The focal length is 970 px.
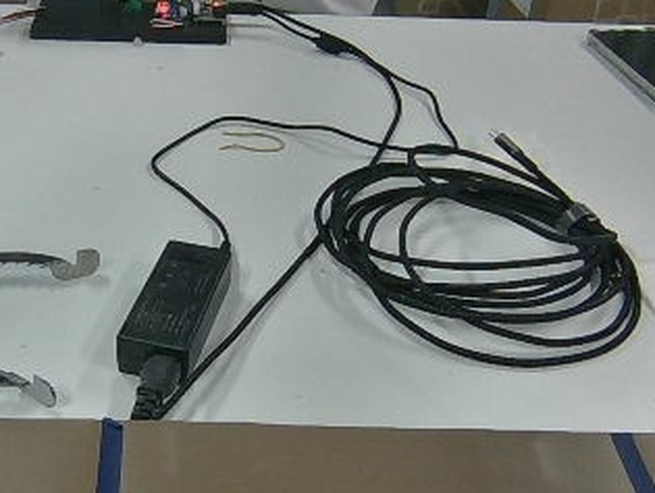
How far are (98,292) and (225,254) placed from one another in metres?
0.089

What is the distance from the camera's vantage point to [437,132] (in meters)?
0.864

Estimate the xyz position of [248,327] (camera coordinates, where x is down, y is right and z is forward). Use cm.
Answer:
(5.2, -5.1, 62.2)

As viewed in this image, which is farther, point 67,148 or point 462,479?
point 67,148

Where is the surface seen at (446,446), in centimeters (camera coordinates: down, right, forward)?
(9.2, 5.4, 45.1)

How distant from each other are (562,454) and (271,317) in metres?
0.235

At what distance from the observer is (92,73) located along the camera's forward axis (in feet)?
2.968

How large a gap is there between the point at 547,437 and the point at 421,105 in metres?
0.493

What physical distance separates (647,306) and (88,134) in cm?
45.9

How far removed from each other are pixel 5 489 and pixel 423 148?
51.6 cm

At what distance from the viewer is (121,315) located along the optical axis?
61.9 cm

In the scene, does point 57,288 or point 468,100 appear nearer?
point 57,288

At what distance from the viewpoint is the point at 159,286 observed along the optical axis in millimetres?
600

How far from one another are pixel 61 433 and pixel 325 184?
39.1cm

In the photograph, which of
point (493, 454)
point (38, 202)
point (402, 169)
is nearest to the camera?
point (493, 454)

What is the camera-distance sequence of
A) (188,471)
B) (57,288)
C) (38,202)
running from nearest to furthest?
1. (188,471)
2. (57,288)
3. (38,202)

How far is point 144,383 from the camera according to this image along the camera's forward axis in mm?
546

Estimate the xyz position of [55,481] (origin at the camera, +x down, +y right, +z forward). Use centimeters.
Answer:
(10.2, -11.8, 40.8)

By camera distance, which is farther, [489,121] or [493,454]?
[489,121]

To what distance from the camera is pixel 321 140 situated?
0.835m

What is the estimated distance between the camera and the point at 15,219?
696 mm

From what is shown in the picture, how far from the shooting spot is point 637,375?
0.623 m

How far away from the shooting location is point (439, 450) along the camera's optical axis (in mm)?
448
